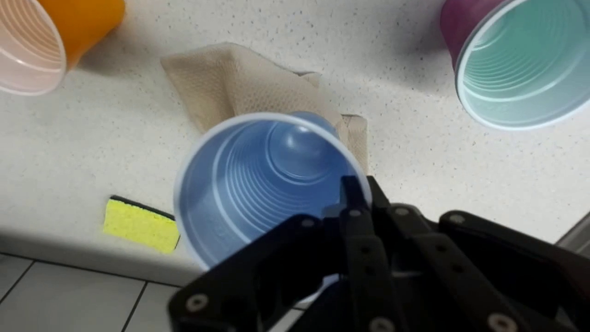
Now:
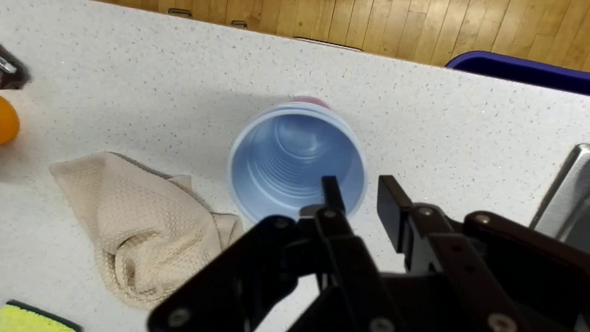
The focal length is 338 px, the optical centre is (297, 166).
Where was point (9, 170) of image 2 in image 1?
[112, 62]
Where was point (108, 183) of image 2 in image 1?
[240, 80]
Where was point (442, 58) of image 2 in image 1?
out of view
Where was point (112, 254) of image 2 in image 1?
hidden
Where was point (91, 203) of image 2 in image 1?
[207, 101]
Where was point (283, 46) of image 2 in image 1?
out of view
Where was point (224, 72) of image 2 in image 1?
out of view
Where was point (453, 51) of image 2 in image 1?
out of view
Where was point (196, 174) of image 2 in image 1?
[327, 72]
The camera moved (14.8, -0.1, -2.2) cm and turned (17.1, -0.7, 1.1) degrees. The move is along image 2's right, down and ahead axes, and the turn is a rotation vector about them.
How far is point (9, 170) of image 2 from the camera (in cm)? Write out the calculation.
In image 1: (112, 62)
Lens distortion: small
With the camera's turn undone = (112, 62) rotated by (-17.1, 0.7, -1.1) degrees = (124, 170)
Parallax in x = 124 - 9 = 115 px
Pixels from centre = 124 - 297 = -173 px
Depth = (focal length * move right - pixels from centre * move ahead) / parallax = (338 * 14.8 - (-173) * (-2.2)) / 115 = (5002.4 - 380.6) / 115 = 4621.8 / 115 = 40.2 cm
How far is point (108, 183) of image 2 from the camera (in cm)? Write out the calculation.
In image 1: (240, 80)
Lens distortion: small
With the camera's turn undone = (240, 80) rotated by (-17.1, 0.7, -1.1) degrees = (245, 184)
Parallax in x = 245 - 108 = 137 px
Pixels from centre = 245 - 297 = -52 px
Depth = (focal length * move right - pixels from centre * move ahead) / parallax = (338 * 14.8 - (-52) * (-2.2)) / 137 = (5002.4 - 114.4) / 137 = 4888 / 137 = 35.7 cm
